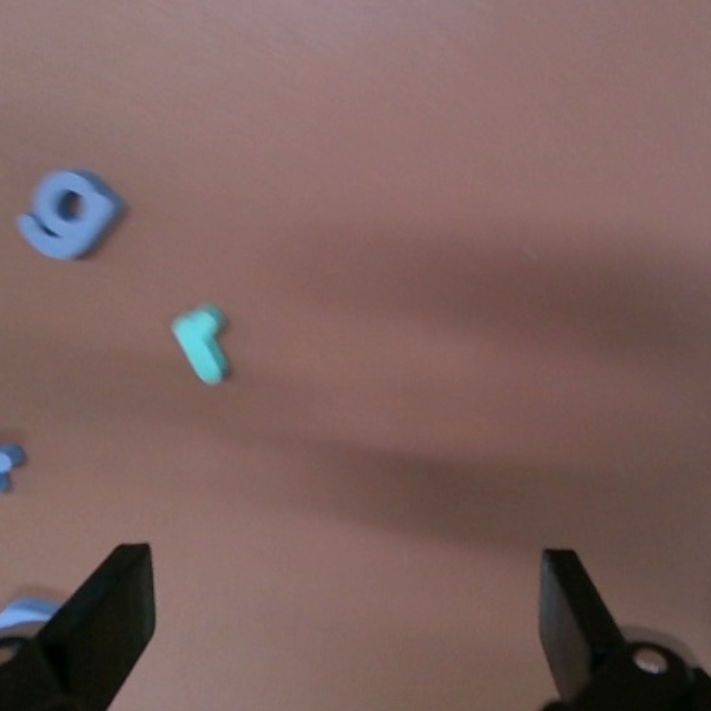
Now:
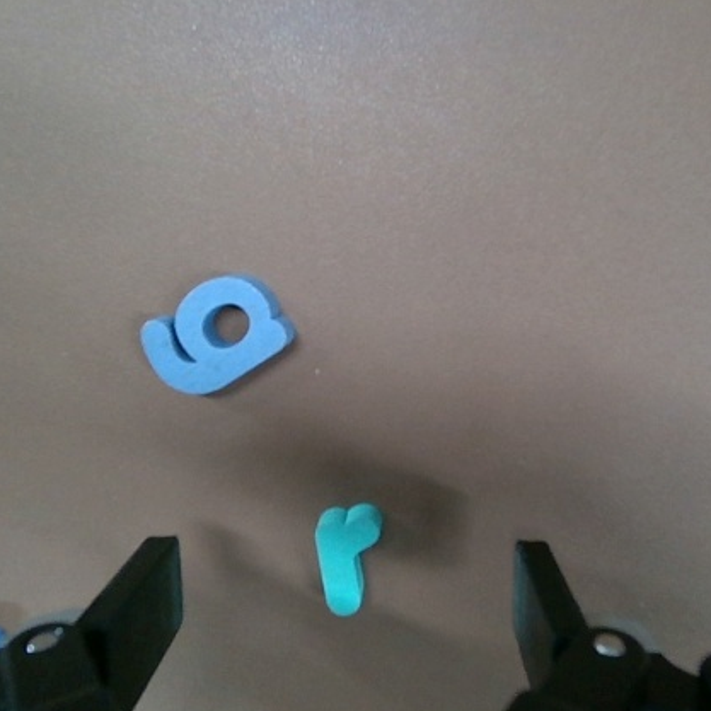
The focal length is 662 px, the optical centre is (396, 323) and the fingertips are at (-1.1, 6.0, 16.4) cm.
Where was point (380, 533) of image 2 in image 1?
[218, 321]
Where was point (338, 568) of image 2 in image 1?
[199, 352]
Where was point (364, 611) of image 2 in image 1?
[232, 379]
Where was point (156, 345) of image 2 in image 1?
[29, 231]
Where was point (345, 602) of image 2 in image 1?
[211, 374]
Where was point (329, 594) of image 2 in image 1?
[198, 370]
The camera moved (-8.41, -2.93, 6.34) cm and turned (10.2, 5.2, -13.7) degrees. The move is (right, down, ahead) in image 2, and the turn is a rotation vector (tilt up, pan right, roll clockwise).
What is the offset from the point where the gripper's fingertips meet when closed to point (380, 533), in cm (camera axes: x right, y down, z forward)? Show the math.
Same point in image 1: (218, 321)
Lens distortion: small
Without the rotation = (218, 321) rotated by (-10.2, -5.2, 13.7) degrees = (142, 389)
Parallax in x = 142 - 380 = -238 px
Pixels from centre = 142 - 396 = -254 px
Depth = (focal length * move right - pixels from centre * move ahead) / parallax = (662 * (-8.41) - (-254) * 6.34) / (-238) = (-5567.42 - (-1610.36)) / (-238) = -3957.06 / (-238) = 16.6 cm
Right of the camera = (x - centre x) * depth / focal length = (380 - 396) * 16.6 / 662 = -0.4 cm
Down from the camera = (y - centre y) * depth / focal length = (533 - 323) * 16.6 / 662 = 5.3 cm
From the fingertips = (right, down, depth) - fingertips = (-0.4, 5.3, 16.6) - (-1.1, 6.0, 16.4) = (0.7, -0.7, 0.2) cm
Is that point where the fingertips would close? yes
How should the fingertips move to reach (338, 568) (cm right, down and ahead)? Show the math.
Same point in image 1: (199, 352)
Lens distortion: small
Without the rotation = (199, 352) rotated by (-10.2, -5.2, 13.7) degrees = (112, 416)
Parallax in x = 112 - 338 = -226 px
Pixels from centre = 112 - 396 = -284 px
Depth = (focal length * move right - pixels from centre * move ahead) / parallax = (662 * (-8.41) - (-284) * 6.34) / (-226) = (-5567.42 - (-1800.56)) / (-226) = -3766.86 / (-226) = 16.7 cm
Right of the camera = (x - centre x) * depth / focal length = (338 - 396) * 16.7 / 662 = -1.5 cm
Down from the camera = (y - centre y) * depth / focal length = (568 - 323) * 16.7 / 662 = 6.2 cm
From the fingertips = (right, down, depth) - fingertips = (-1.5, 6.2, 16.7) - (-1.1, 6.0, 16.4) = (-0.4, 0.2, 0.3) cm
Is that point where the fingertips would close? yes
